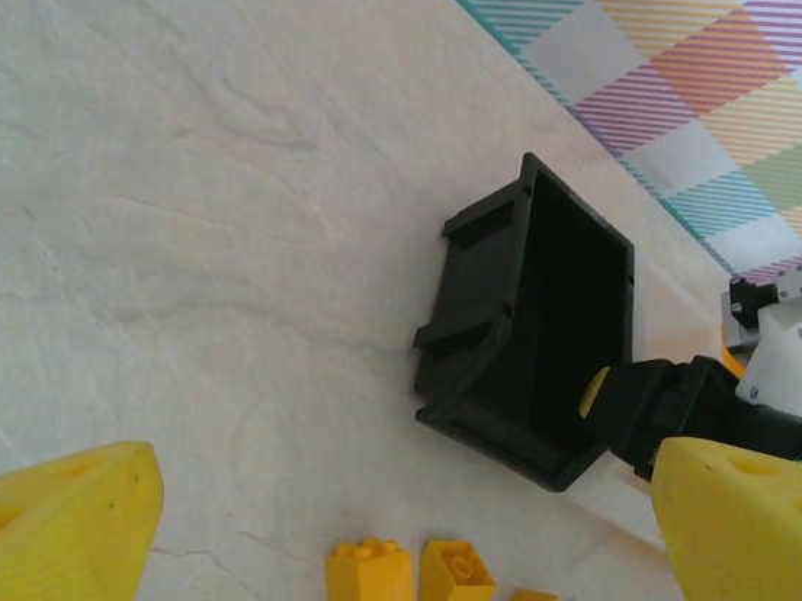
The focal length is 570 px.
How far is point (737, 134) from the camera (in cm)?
58.3
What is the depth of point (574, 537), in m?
0.41
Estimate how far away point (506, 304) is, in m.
0.31
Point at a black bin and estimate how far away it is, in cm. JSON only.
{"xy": [533, 302], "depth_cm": 43.0}
